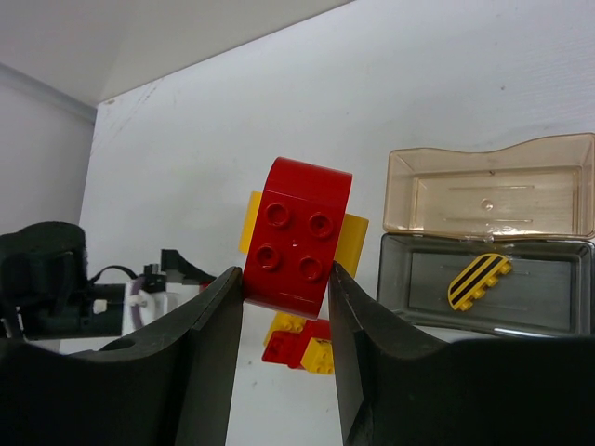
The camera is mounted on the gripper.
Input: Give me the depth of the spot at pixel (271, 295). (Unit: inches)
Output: 5.4
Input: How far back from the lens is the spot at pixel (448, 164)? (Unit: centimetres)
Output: 36.0
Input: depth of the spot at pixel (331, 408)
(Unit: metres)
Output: 0.412
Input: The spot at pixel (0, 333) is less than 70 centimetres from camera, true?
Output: yep
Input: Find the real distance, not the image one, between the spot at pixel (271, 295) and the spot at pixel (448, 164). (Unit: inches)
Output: 11.2
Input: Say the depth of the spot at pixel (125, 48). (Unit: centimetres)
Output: 63.1
